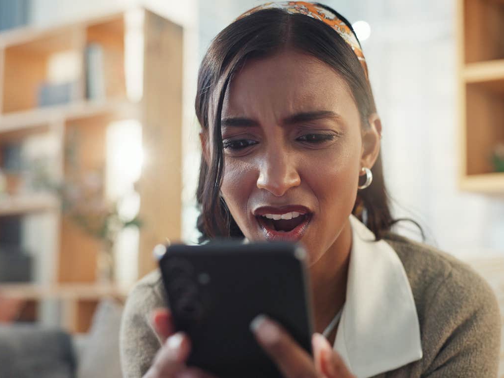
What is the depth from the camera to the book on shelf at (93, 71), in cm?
357.2
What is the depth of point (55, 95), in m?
3.79
